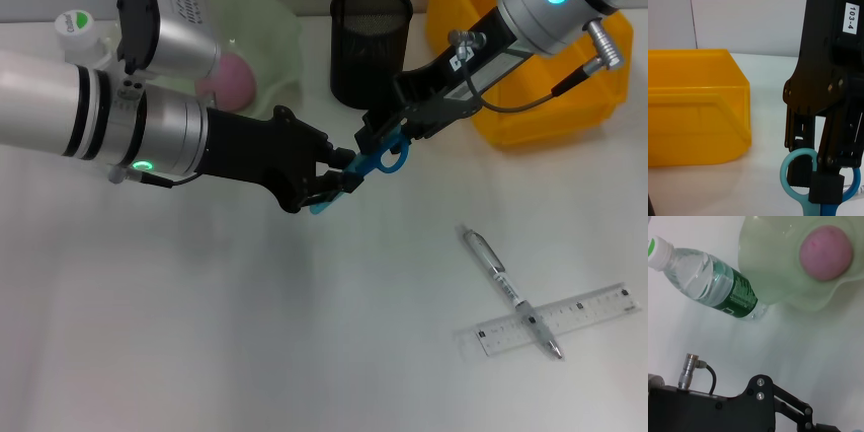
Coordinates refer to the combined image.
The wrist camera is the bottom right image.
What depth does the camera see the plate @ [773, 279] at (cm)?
Maybe 37.3 centimetres.
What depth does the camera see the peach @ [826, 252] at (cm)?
Maybe 32.1 centimetres.
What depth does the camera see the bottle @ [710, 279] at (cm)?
Maybe 31.7 centimetres.
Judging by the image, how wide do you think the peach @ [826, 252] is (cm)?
roughly 6.4 centimetres
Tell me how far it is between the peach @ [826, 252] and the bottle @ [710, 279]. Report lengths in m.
Looks like 0.139 metres.
